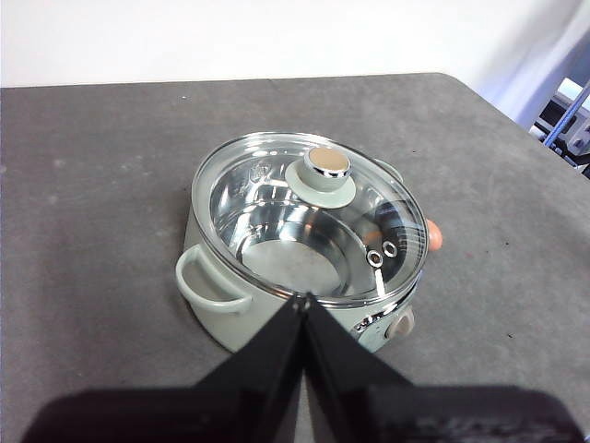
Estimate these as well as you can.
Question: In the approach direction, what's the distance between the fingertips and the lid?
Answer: around 38.0 centimeters

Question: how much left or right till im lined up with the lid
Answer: 1.1 centimeters left

